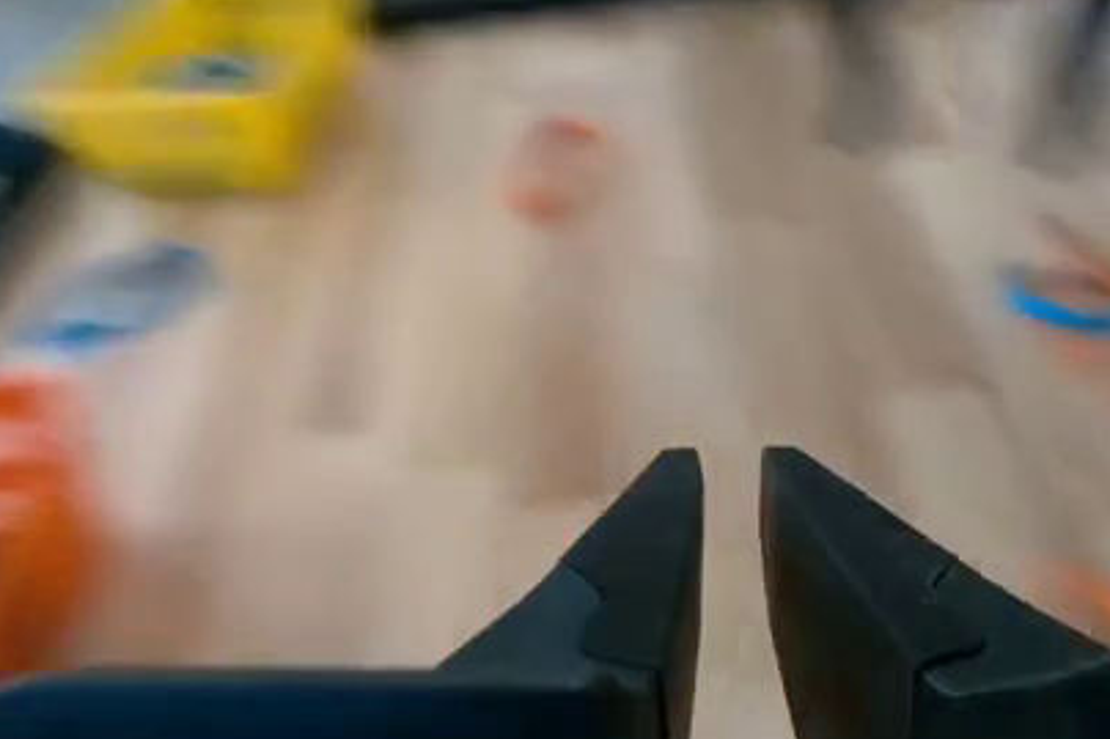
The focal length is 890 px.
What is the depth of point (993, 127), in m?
0.41
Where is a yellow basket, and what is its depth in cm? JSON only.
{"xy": [177, 138], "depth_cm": 41.0}
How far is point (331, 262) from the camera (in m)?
0.38
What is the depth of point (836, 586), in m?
0.07
